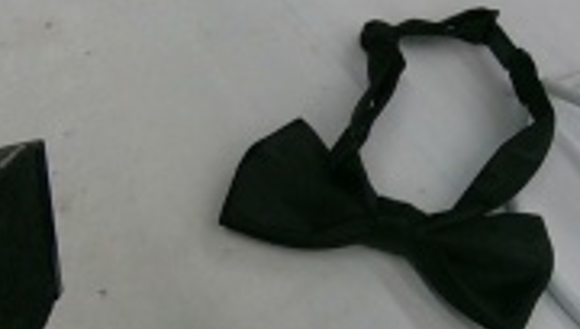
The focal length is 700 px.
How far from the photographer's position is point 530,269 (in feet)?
0.69

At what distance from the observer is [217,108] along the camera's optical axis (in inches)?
9.73

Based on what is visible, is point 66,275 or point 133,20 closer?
point 66,275

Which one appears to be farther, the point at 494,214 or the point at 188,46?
the point at 188,46

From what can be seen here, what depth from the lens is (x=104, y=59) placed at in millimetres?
252

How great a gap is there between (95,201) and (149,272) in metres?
0.03

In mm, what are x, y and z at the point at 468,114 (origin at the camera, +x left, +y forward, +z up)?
(-67, 264, 19)

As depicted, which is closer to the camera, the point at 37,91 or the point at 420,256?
the point at 420,256

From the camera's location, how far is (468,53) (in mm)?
283

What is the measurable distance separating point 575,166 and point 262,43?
0.12 metres

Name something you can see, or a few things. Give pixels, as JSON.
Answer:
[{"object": "bow tie", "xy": [391, 227]}]

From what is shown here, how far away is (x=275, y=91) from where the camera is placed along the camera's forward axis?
255 millimetres

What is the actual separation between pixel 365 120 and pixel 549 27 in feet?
0.39

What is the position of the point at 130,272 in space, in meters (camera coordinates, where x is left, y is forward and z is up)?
(0.047, 0.207, -0.032)

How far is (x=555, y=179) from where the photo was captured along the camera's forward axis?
0.25m

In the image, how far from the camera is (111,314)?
7.83 inches

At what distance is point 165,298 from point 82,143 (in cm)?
6.2

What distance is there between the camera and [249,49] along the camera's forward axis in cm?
26.5
